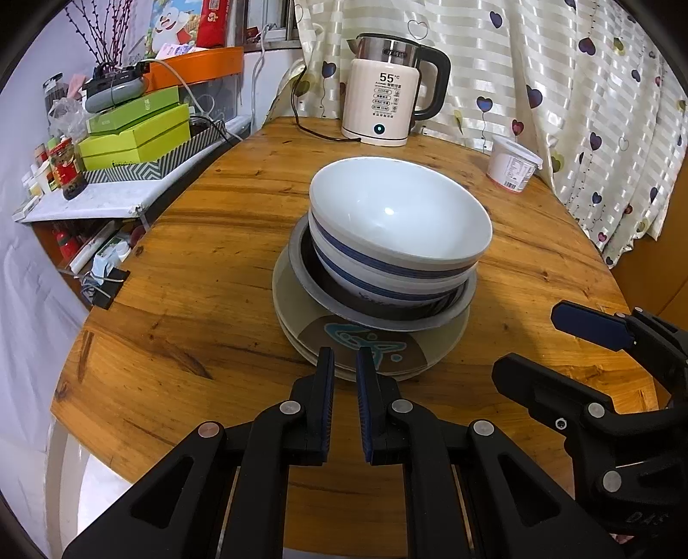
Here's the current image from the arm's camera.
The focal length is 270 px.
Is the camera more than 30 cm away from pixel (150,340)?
nope
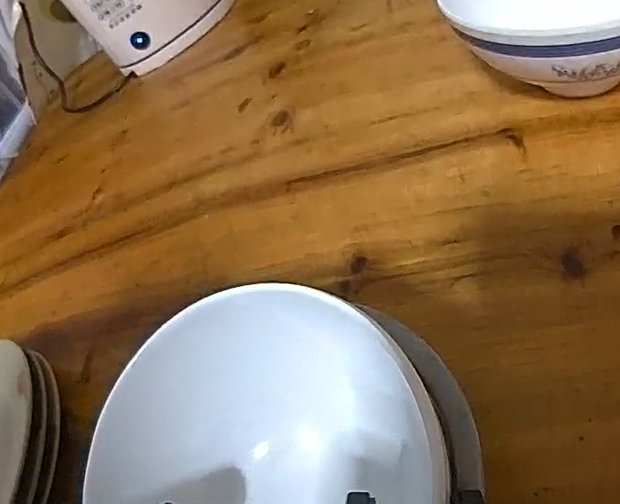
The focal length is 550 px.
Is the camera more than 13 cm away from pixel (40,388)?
yep
